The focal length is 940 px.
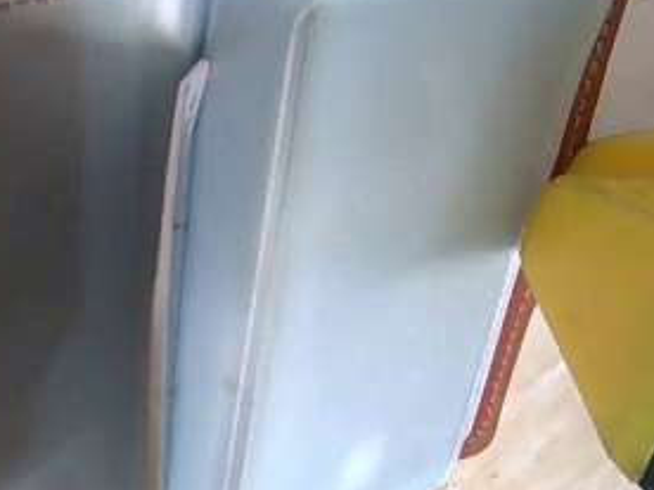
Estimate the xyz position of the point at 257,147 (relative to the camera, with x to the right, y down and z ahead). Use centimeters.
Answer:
(-0.8, -1.0, 10.2)

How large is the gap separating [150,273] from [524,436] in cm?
13.2

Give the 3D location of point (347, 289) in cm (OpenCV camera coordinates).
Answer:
(0.2, 0.6, 12.1)

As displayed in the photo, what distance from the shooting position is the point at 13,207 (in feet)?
0.32

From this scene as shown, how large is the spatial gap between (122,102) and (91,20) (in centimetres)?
1.1

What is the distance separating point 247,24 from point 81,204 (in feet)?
0.09

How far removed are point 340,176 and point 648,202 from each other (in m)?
0.04

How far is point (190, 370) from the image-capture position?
0.380ft

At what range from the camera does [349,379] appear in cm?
13.2

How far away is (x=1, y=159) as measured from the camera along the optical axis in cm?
9.4

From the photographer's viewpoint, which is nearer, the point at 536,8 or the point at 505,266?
the point at 536,8

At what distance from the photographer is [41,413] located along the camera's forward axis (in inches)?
4.46

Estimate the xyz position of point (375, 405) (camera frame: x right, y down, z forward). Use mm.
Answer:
(7, 24, 140)

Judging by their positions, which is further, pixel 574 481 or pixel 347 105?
pixel 574 481

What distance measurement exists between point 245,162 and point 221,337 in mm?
23

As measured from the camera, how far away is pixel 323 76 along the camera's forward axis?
0.10m

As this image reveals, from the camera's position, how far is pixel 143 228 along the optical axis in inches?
4.44

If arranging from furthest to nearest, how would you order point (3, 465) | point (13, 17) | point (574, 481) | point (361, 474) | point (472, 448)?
point (574, 481) > point (472, 448) > point (361, 474) > point (3, 465) > point (13, 17)

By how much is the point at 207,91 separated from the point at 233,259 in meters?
0.02

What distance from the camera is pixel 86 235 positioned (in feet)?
0.35

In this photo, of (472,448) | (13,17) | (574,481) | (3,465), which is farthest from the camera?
(574,481)

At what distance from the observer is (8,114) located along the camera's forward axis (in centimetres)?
9.2

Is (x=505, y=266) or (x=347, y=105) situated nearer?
(x=347, y=105)
